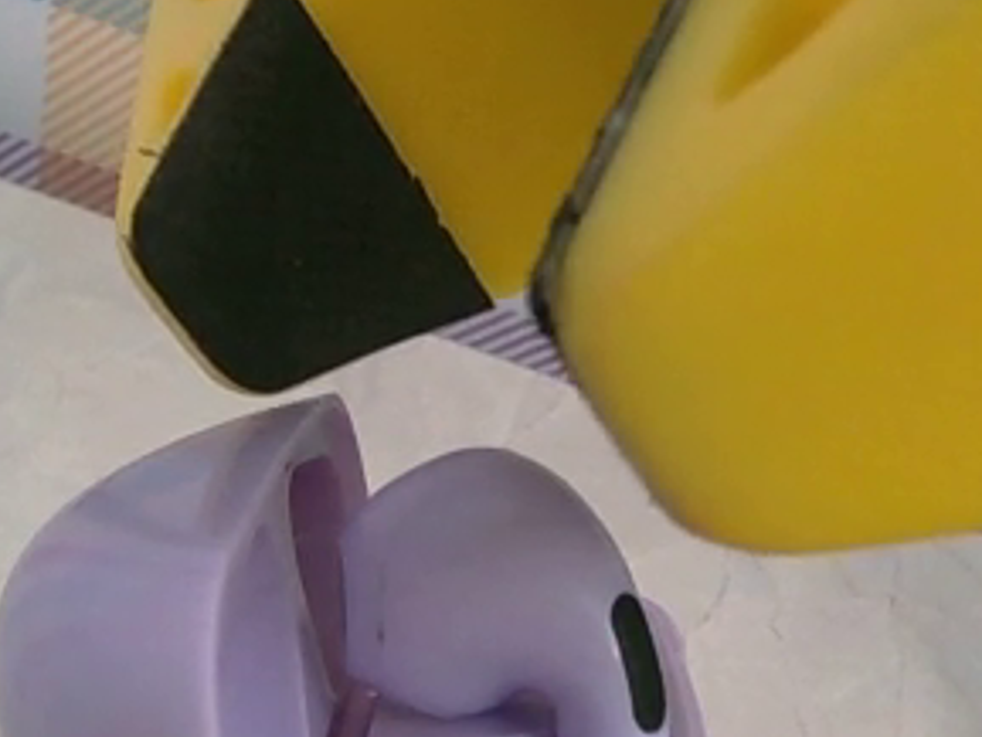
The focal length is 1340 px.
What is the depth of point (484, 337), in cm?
74.9
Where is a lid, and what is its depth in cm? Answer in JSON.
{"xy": [168, 633], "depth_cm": 5.9}
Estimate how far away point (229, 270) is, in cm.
8.8
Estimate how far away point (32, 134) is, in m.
0.803
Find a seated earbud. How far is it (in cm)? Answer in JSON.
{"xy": [494, 599], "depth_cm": 7.3}
